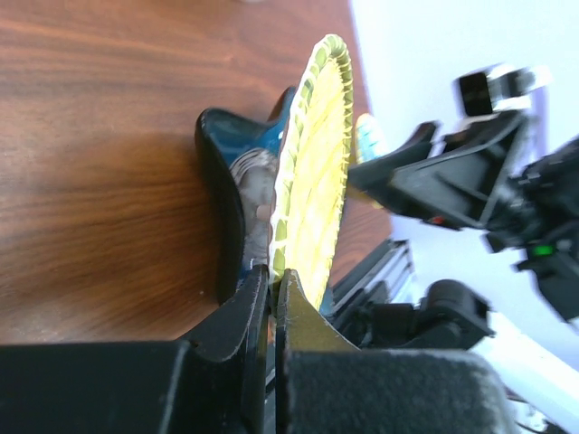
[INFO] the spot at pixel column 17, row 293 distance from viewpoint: 0.158 meters
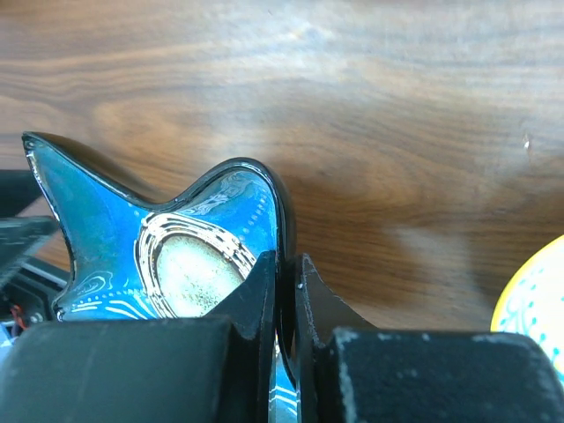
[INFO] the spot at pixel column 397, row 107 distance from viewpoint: 0.193 meters
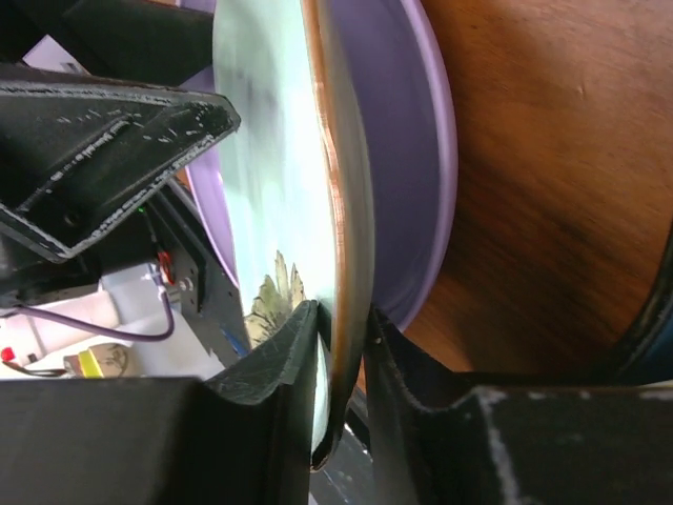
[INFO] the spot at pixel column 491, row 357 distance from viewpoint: 0.163 meters
